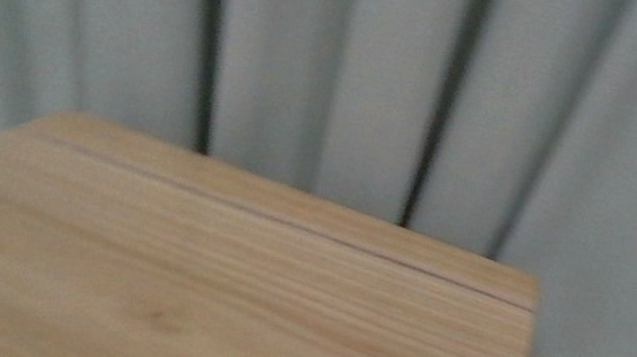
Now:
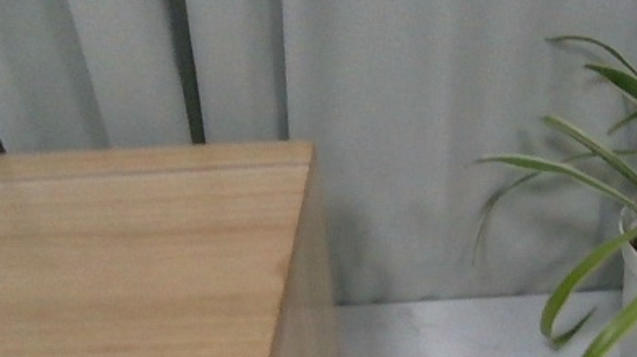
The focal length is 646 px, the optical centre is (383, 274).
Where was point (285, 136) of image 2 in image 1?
[494, 248]
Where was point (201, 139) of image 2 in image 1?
[406, 221]
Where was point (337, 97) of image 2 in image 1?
[570, 235]
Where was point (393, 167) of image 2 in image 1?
[591, 322]
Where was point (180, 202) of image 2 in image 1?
[390, 310]
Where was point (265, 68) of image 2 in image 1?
[512, 178]
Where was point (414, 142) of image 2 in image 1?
[627, 309]
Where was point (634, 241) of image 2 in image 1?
out of view
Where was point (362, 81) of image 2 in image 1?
[606, 230]
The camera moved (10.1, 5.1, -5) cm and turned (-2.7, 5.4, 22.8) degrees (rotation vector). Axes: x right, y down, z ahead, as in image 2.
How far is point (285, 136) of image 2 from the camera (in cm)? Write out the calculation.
In image 1: (494, 248)
Lens distortion: small
With the camera's turn undone = (494, 248) rotated by (2.7, -5.4, -22.8) degrees = (410, 190)
Parallax in x = 410 - 285 = 125 px
Pixels from centre = 410 - 383 = 27 px
Depth = (focal length × move right - pixels from centre × move ahead) / parallax = (646 × 10.1 - 27 × (-5)) / 125 = (6524.6 - (-135)) / 125 = 6659.6 / 125 = 53.3 cm
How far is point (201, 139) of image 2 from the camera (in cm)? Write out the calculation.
In image 1: (406, 221)
Lens distortion: small
With the camera's turn undone = (406, 221) rotated by (2.7, -5.4, -22.8) degrees = (318, 198)
Parallax in x = 318 - 201 = 117 px
Pixels from centre = 318 - 383 = -65 px
Depth = (focal length × move right - pixels from centre × move ahead) / parallax = (646 × 10.1 - (-65) × (-5)) / 117 = (6524.6 - 325) / 117 = 6199.6 / 117 = 53.0 cm
